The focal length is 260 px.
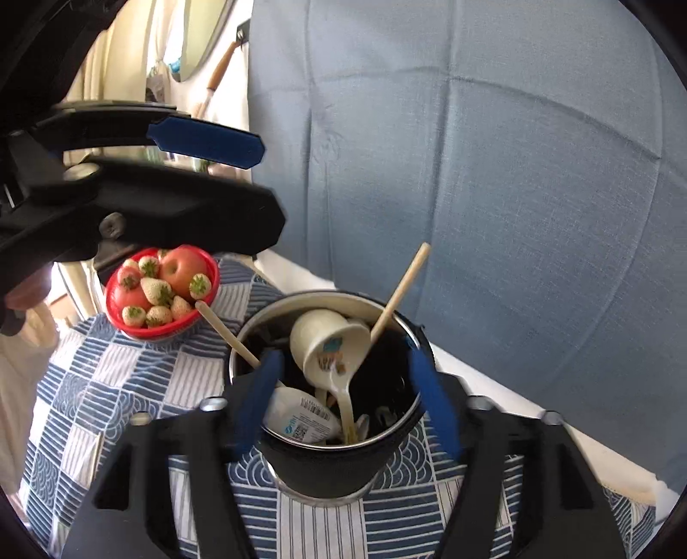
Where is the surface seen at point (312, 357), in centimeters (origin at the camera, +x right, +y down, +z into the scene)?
(-1.6, 3.9, 14.2)

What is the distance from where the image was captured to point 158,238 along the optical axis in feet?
0.137

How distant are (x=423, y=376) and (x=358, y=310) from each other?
0.073 meters

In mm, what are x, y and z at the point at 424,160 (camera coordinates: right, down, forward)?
(82, -124, 232)

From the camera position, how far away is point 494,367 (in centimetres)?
27.3

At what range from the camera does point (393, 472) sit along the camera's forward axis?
20.6cm

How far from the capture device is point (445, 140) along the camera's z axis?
0.207 metres

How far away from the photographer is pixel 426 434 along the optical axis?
23.9 centimetres

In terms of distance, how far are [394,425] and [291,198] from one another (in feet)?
1.268

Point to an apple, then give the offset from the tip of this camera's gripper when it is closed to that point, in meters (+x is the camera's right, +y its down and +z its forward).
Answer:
[179,271], offset (-0.213, -0.056, 0.168)

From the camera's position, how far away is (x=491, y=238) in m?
0.219

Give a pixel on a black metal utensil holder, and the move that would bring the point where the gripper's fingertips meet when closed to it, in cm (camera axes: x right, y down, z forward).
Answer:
(335, 460), offset (-0.4, 3.2, -4.1)

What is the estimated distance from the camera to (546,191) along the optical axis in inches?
6.39

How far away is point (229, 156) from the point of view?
0.111 metres

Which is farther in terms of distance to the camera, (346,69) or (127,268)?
(127,268)

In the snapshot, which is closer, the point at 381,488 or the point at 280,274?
the point at 381,488

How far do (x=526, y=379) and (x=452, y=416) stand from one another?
0.261 m

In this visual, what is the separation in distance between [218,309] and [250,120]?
0.345 m

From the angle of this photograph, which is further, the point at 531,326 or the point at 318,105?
the point at 318,105
